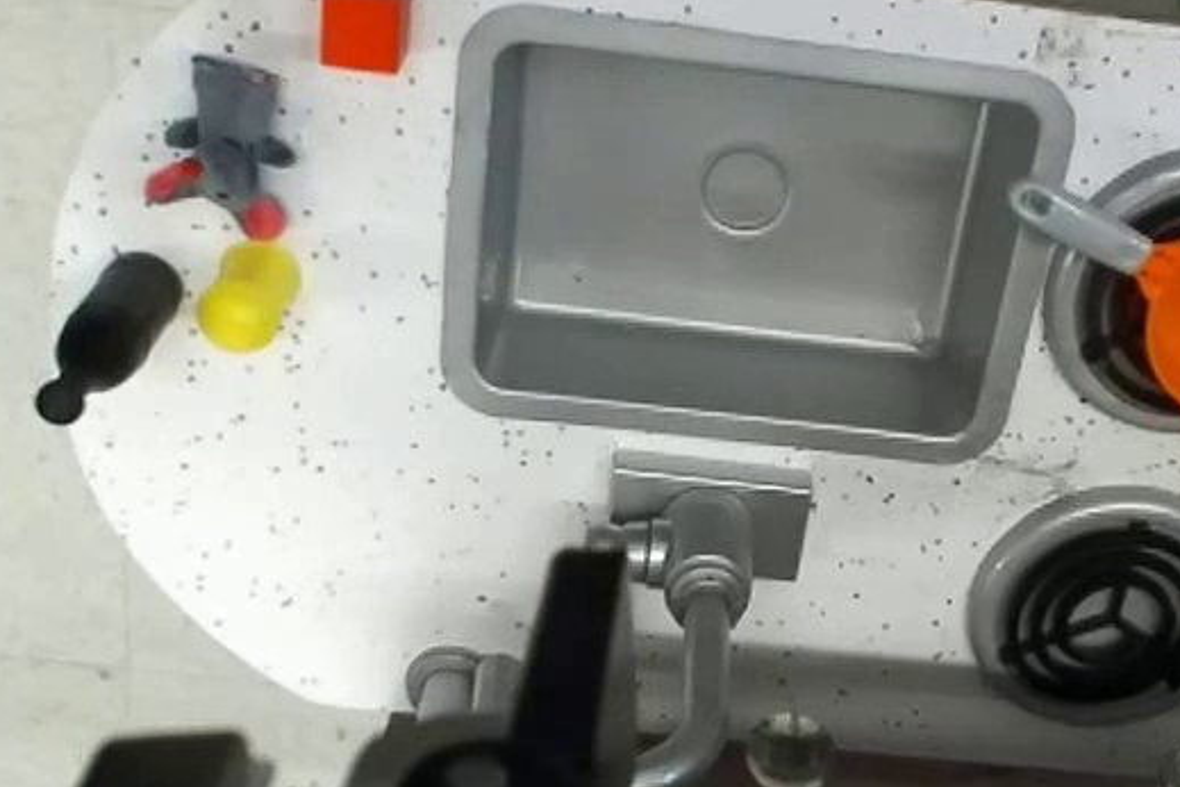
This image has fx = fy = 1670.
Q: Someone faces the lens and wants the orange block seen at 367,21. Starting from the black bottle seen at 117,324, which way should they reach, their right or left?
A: Left.
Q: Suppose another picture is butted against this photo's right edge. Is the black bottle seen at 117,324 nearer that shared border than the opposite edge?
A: No.
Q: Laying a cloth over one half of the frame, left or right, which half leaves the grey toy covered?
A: Left.
